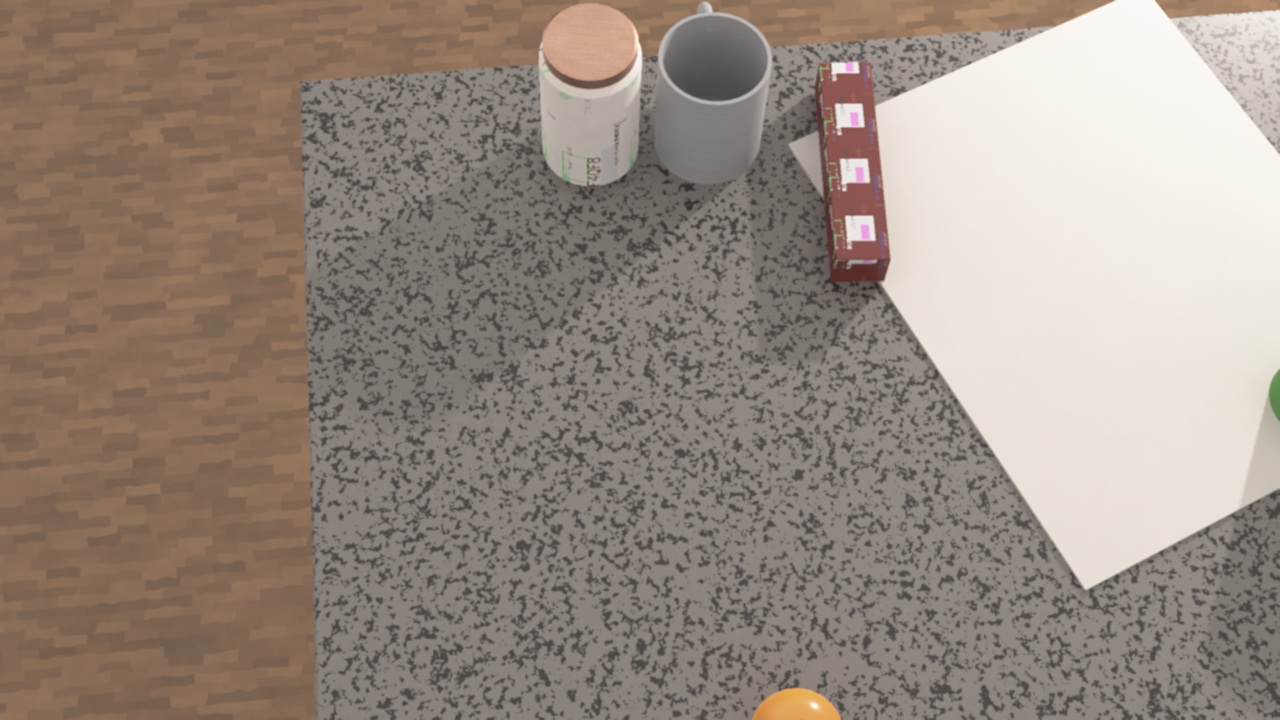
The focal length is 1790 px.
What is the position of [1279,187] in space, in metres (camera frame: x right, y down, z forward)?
(0.519, -0.140, 1.452)

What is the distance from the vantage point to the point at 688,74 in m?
1.446

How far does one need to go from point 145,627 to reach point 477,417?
94.2 cm

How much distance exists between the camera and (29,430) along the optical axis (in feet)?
7.317

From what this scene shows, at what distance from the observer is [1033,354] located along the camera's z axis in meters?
1.377

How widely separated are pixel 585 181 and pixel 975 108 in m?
0.332

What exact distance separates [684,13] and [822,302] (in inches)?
48.76

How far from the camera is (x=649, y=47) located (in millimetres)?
2520

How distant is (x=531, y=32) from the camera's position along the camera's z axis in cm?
252.7

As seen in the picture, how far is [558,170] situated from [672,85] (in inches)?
5.16

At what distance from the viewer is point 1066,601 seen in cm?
129.0

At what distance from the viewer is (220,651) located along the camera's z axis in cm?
210.7

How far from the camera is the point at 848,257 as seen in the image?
54.00 inches

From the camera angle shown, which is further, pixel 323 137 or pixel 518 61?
pixel 518 61

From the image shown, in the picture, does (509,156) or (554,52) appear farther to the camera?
(509,156)

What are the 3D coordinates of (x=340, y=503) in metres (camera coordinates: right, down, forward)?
(-0.219, 0.105, 1.311)

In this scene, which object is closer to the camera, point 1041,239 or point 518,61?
point 1041,239

